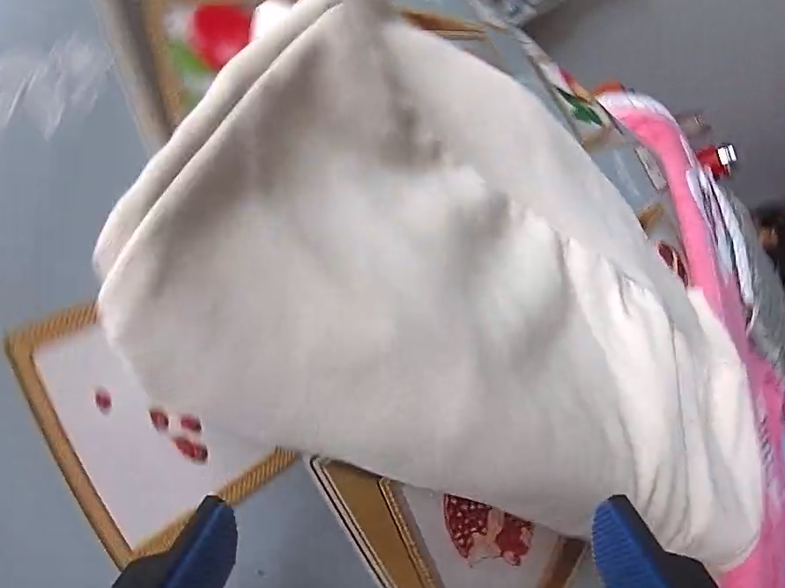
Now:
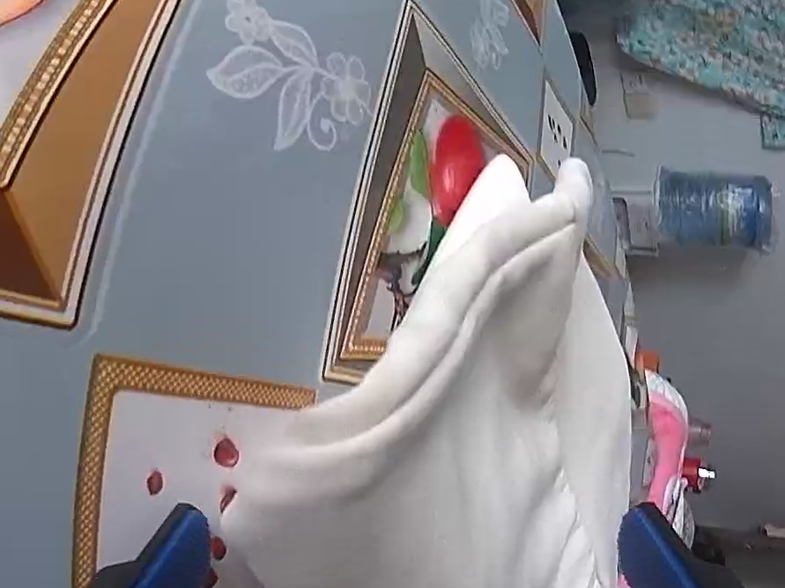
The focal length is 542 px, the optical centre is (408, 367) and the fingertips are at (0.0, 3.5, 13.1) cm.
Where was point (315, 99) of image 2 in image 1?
[59, 82]
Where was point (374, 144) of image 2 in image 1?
[130, 72]
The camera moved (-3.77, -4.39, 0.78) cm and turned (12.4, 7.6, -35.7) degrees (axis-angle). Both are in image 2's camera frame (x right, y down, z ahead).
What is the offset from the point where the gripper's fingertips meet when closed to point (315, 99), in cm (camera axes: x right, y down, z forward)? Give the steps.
In image 1: (59, 82)
Lens distortion: too large to triangulate
Estimated depth ≈ 13.3 cm
Right of the camera ≈ -2.5 cm
Down from the camera ≈ -7.3 cm
From the fingertips = (right, down, depth) − fingertips = (-2.5, -7.3, 13.3) − (0.0, 3.5, 13.1) = (-2.5, -10.8, 0.2) cm
Between the fingers? no
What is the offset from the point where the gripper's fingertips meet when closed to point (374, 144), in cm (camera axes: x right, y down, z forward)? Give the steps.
In image 1: (130, 72)
Lens distortion: significant, but it mostly cancels in the depth
With the camera's turn undone = (130, 72) rotated by (-12.4, -7.6, 35.7) degrees = (259, 77)
Parallax in x = 259 − 374 = -115 px
Pixels from centre = 259 − 408 = -149 px
Depth = (focal length × move right − pixels from centre × move ahead) / parallax = (542 × (-3.77) − (-149) × 0.78) / (-115) = (-2043.34 − (-116.22)) / (-115) = -1927.12 / (-115) = 16.8 cm
Right of the camera ≈ -1.1 cm
Down from the camera ≈ -7.3 cm
From the fingertips = (right, down, depth) − fingertips = (-1.1, -7.3, 16.8) − (0.0, 3.5, 13.1) = (-1.1, -10.8, 3.7) cm
Between the fingers? no
